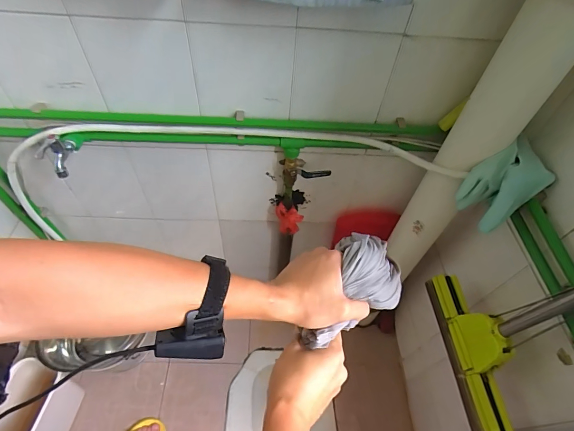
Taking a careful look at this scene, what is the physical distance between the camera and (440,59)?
0.65 metres

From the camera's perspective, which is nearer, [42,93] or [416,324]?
[42,93]

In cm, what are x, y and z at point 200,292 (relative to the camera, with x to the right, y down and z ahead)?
(-8.0, 7.1, 31.0)

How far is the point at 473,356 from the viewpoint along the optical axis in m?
0.70

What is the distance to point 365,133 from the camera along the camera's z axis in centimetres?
77.1

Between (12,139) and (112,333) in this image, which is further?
(12,139)

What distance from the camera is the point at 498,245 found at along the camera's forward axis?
85.5 cm

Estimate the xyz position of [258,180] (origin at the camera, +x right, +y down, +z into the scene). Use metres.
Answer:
(-0.080, -0.098, 0.934)

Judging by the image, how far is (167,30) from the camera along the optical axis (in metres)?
0.60

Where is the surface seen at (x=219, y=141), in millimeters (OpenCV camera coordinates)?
(-157, -173, 783)

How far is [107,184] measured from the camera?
91.9 centimetres

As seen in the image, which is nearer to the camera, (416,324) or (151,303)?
(151,303)

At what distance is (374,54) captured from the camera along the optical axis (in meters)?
0.64

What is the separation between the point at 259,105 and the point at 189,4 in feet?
0.77

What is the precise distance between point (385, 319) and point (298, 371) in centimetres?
113.6

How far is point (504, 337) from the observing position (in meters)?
0.65

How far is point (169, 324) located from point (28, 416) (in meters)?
1.14

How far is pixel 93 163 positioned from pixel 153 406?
88.2 cm

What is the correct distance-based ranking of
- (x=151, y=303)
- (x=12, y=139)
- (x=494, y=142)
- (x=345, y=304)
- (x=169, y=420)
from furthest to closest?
(x=169, y=420) > (x=12, y=139) > (x=494, y=142) > (x=345, y=304) > (x=151, y=303)

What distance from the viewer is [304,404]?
342mm

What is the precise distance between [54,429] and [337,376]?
3.533 ft

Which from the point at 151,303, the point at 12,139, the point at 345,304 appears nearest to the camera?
the point at 151,303

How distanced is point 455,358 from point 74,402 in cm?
114.0
